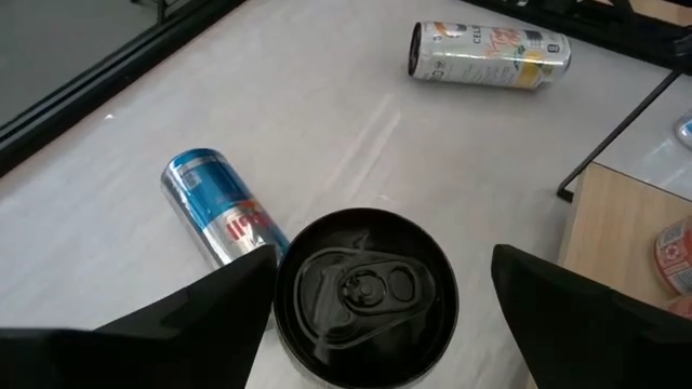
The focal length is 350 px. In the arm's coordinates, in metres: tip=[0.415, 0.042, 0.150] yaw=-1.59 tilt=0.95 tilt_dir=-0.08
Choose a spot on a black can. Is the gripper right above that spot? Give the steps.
Black can: pixel (366, 297)
Spot straight below the gripper: (381, 259)
Error right in the picture ≈ -0.006 m
Error up in the picture ≈ -0.014 m
Picture right, in the arm's axes = (cos(yaw), sin(yaw)) = (cos(-1.59), sin(-1.59)) = (-0.019, -1.000)
Picture up, in the arm's axes = (-sin(yaw), cos(yaw)) = (1.000, -0.019)
Move = error right × picture right + error up × picture up = -0.006 × (-0.019, -1.000) + (-0.014) × (1.000, -0.019) = (-0.014, 0.006) m
New position = tip + move = (0.415, 0.042) + (-0.014, 0.006) = (0.401, 0.048) m
Distance to move = √((-0.014)² + 0.006²) = 0.015 m
Lined up (within 0.02 m)? 0.015 < 0.02, so yes
